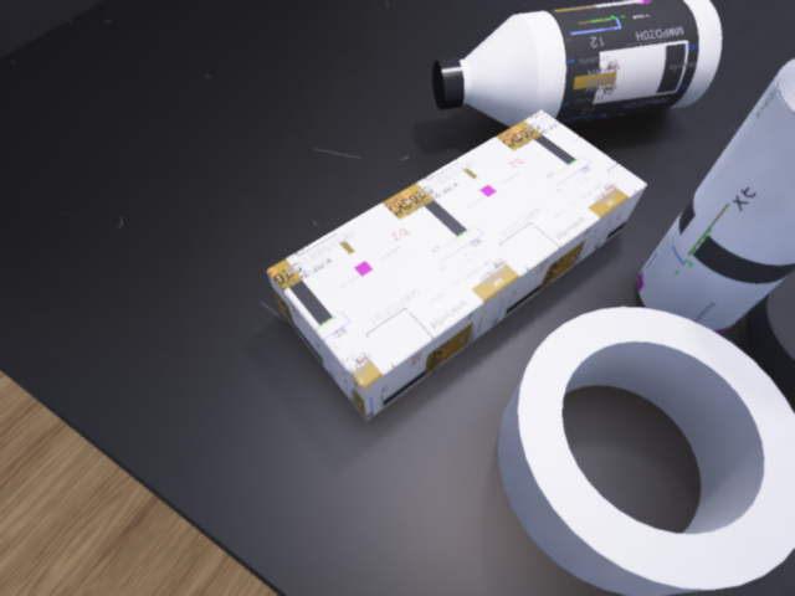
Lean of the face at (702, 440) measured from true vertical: 0°
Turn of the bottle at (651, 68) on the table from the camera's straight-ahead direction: 77°
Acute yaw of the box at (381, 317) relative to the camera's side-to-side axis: 38°
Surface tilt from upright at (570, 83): 22°
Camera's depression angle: 58°
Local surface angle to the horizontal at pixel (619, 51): 44°
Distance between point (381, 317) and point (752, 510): 0.158 meters
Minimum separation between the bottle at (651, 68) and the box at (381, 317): 0.007 meters
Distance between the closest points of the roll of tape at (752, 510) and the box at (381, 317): 0.033 meters
